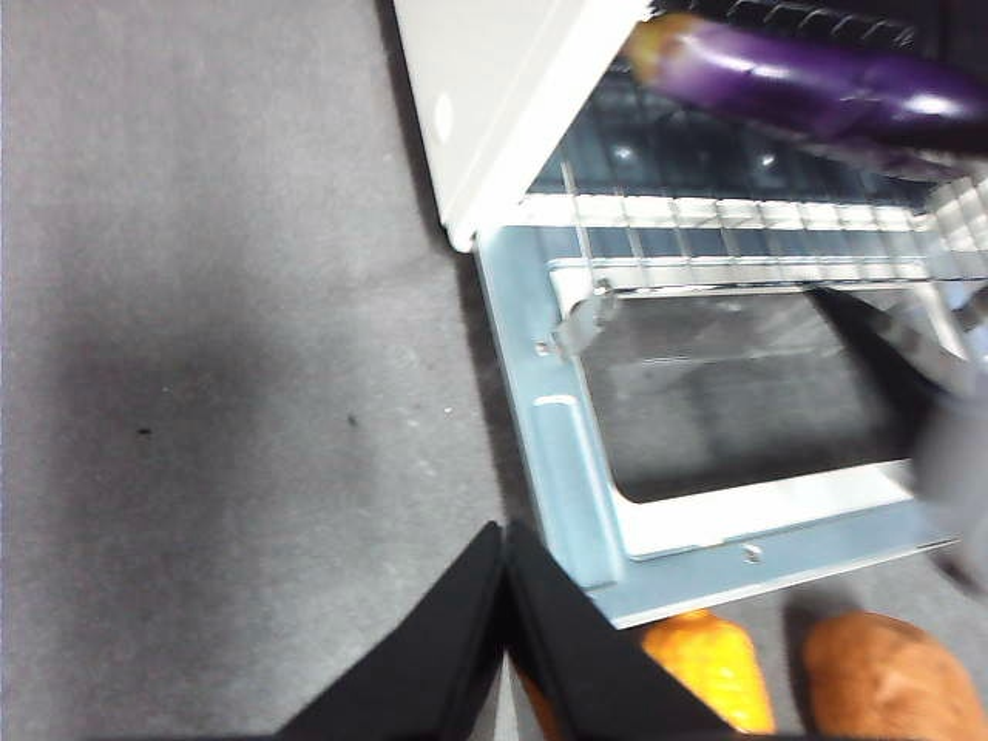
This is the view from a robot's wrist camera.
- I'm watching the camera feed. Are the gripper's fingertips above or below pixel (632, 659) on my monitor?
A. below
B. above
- B. above
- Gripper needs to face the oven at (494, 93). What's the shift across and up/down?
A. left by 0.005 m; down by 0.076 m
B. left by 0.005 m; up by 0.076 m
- B. left by 0.005 m; up by 0.076 m
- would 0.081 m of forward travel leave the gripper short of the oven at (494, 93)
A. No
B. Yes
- B. Yes
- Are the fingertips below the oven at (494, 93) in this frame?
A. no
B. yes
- B. yes
